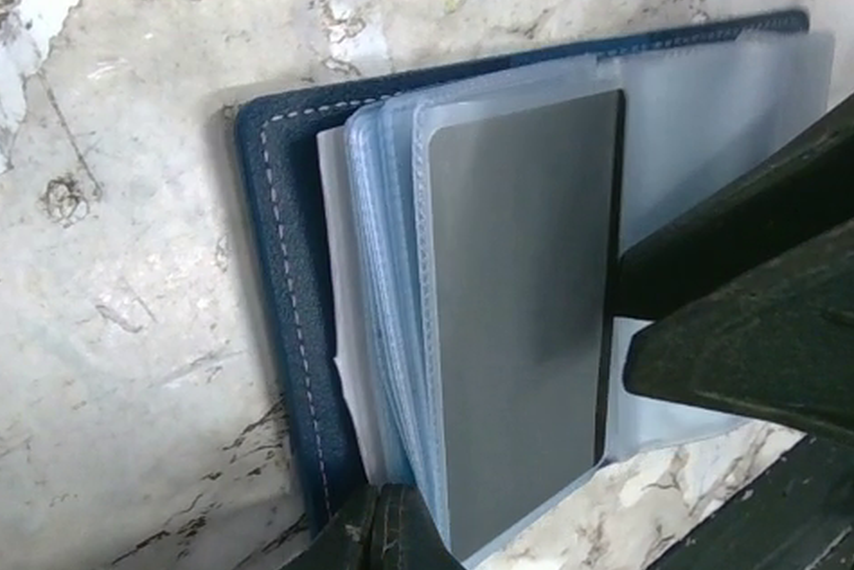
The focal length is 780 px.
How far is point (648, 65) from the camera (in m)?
0.162
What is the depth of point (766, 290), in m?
0.133
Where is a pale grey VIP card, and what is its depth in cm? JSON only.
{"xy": [525, 164], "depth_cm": 14.4}
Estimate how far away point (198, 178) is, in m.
0.120
